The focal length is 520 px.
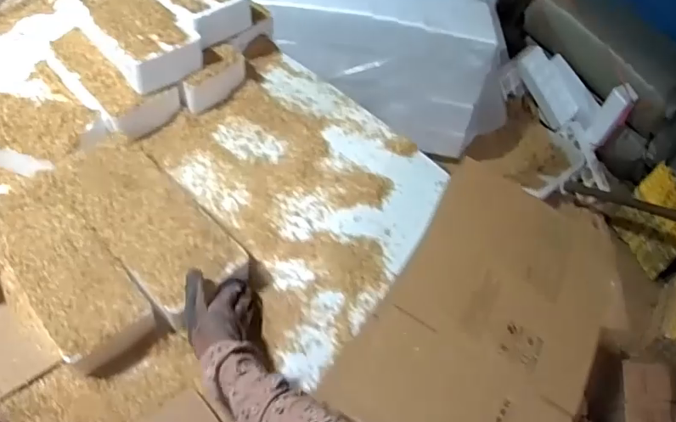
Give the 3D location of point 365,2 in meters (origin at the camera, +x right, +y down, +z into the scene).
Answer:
(0.105, -0.550, 1.348)

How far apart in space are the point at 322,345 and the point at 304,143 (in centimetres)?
34.7

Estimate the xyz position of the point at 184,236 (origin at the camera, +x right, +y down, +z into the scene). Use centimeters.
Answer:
(-19.6, 3.3, 64.9)

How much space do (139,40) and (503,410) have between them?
0.752 metres

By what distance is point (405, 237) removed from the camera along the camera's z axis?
0.800m

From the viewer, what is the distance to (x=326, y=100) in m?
0.941

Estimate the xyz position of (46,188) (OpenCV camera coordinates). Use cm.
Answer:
(-40.2, -3.0, 64.6)

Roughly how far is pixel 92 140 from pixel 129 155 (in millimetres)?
69

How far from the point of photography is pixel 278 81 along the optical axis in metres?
0.950

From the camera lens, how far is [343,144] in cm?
88.6

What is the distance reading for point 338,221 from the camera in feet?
2.623

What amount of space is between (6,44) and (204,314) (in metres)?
0.829

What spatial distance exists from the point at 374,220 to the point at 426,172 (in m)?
0.143

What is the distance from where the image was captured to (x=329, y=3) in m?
1.312

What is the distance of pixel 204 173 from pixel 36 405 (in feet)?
1.431

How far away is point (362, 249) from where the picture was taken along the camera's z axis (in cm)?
77.6

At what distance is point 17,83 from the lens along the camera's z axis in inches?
33.59

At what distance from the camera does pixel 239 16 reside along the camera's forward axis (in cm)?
86.8
